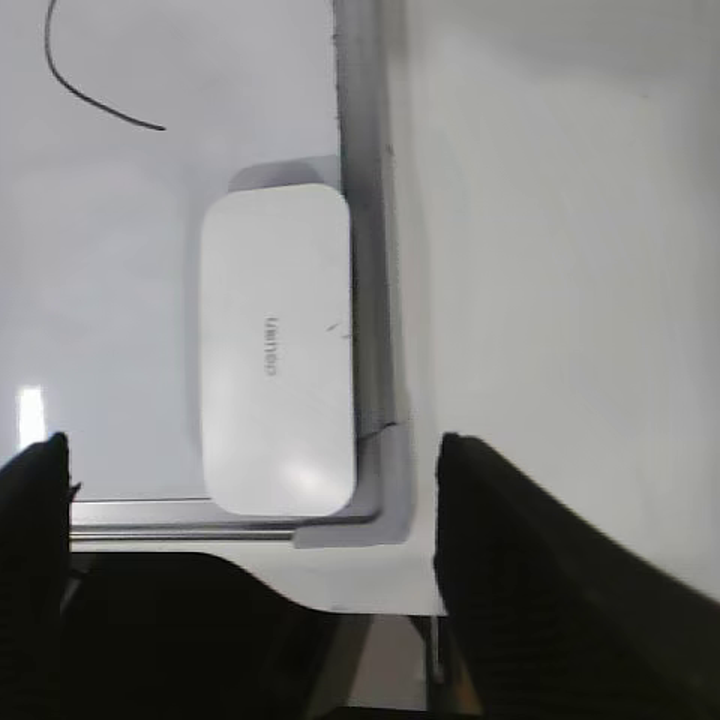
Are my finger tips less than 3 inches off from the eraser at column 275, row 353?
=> no
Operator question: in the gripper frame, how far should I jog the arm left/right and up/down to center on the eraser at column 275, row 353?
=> right: 0.5 inches; down: 2.2 inches
